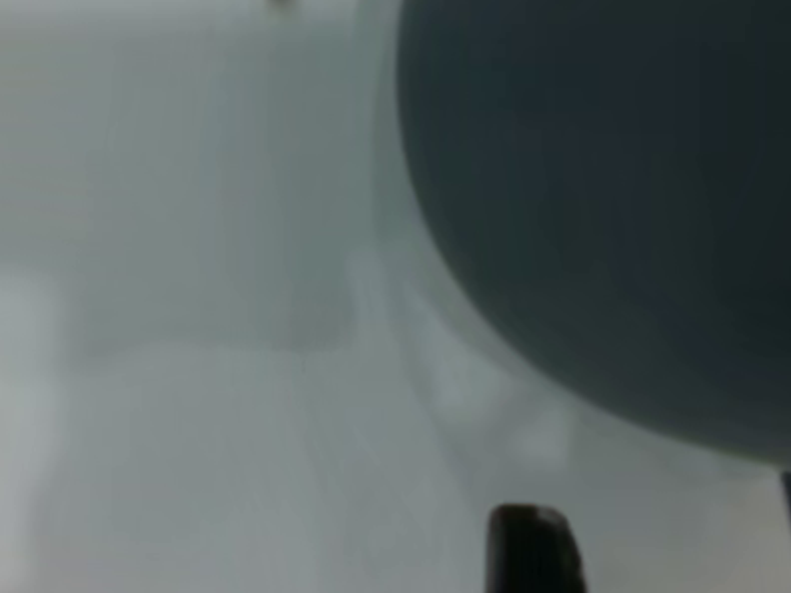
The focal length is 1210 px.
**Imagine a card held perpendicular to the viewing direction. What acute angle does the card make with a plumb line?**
around 66°

